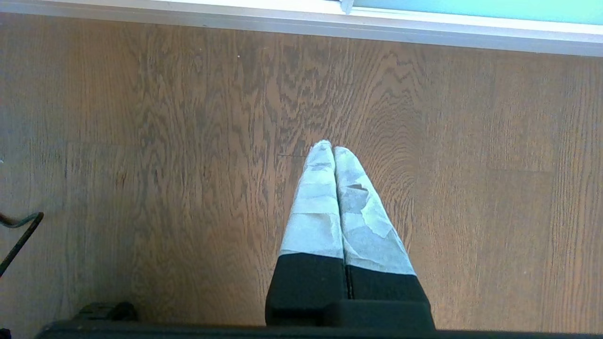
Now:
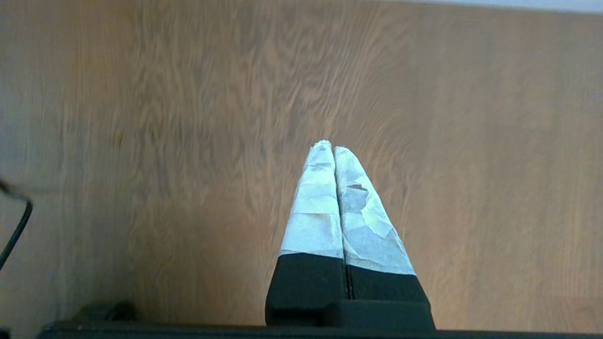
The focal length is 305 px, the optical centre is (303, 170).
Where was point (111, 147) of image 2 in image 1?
[115, 185]
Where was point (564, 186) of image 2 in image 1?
[564, 227]
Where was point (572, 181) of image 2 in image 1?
[572, 222]
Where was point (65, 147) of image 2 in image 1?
[68, 186]
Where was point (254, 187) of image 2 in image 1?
[256, 227]
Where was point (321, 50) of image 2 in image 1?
[324, 92]
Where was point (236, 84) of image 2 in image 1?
[239, 125]
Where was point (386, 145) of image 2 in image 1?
[387, 187]
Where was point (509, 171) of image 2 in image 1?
[510, 212]
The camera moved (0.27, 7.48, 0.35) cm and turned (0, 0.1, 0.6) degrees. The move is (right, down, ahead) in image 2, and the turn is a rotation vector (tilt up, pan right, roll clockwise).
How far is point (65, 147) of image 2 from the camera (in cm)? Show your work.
In image 1: (68, 186)
Lens distortion: small
Corrected for the turn = (68, 186) rotated by (0, -0.1, -0.6) degrees = (67, 188)
Shift in y = 188 - 147 = 41 px
Pixels from centre = 188 - 170 = 18 px
Depth = (focal length * move down - pixels from centre * move ahead) / shift = (305 * 7.48 - 18 * 0.35) / 41 = (2281.4 - 6.3) / 41 = 2275.1 / 41 = 55.5 cm
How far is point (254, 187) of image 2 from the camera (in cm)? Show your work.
In image 1: (256, 227)
Lens distortion: small
Corrected for the turn = (256, 227) rotated by (0, -0.1, -0.6) degrees = (256, 228)
Shift in y = 228 - 187 = 41 px
Pixels from centre = 228 - 170 = 58 px
Depth = (focal length * move down - pixels from centre * move ahead) / shift = (305 * 7.48 - 58 * 0.35) / 41 = (2281.4 - 20.3) / 41 = 2261.1 / 41 = 55.1 cm
